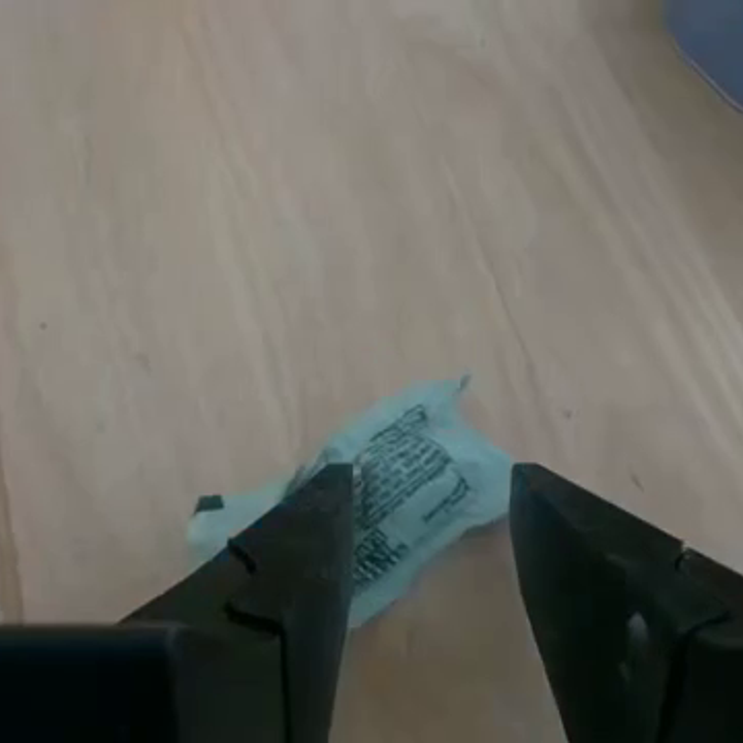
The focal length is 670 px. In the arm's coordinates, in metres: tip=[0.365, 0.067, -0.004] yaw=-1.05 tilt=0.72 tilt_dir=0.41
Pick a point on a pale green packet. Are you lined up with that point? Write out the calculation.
Pale green packet: at (403, 479)
Going straight down, the gripper lands at: (428, 491)
Gap right in the image ≈ -0.004 m
Gap up in the image ≈ 0.001 m
Image right, in the arm's axes = (cos(yaw), sin(yaw)) = (cos(-1.05), sin(-1.05)) = (0.498, -0.867)
Image up, in the arm's axes = (-sin(yaw), cos(yaw)) = (0.867, 0.498)
Move = gap right × image right + gap up × image up = -0.004 × (0.498, -0.867) + 0.001 × (0.867, 0.498) = (-0.001, 0.004) m
Goal = tip + move = (0.365, 0.067) + (-0.001, 0.004) = (0.364, 0.071) m
Distance to move = √((-0.001)² + 0.004²) = 0.004 m
Lined up (within 0.02 m)? 0.004 < 0.02, so yes
